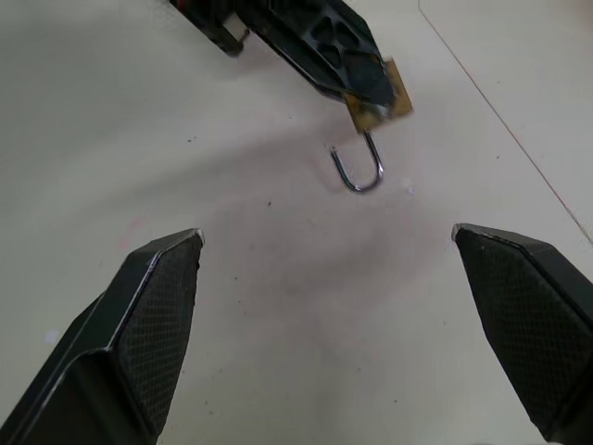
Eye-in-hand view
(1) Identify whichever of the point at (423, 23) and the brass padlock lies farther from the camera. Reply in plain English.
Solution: Farther: the point at (423, 23)
